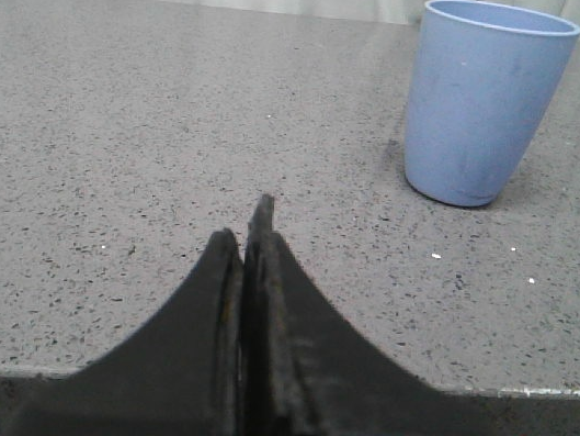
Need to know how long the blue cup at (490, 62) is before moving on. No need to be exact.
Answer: 5 inches
